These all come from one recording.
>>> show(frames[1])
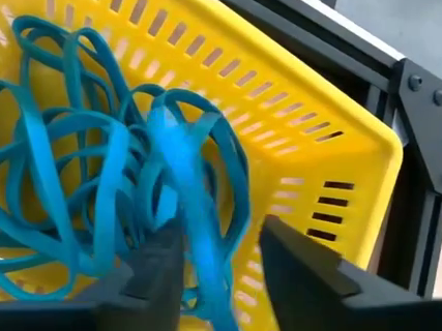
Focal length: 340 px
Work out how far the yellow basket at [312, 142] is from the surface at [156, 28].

7.7 centimeters

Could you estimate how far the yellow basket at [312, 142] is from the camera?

14.4 centimeters

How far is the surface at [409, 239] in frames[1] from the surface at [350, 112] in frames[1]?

10.6 centimeters

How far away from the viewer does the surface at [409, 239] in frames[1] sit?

18.9 centimeters

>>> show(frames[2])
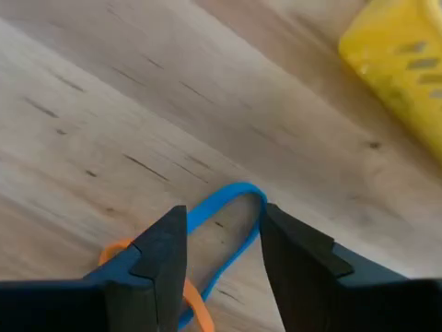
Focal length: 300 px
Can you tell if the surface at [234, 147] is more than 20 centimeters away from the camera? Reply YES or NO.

NO

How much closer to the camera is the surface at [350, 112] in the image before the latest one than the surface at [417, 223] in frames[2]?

3.8 centimeters

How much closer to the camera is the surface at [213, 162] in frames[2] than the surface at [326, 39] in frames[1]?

3.9 centimeters

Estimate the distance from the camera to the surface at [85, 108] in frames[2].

11.1 centimeters

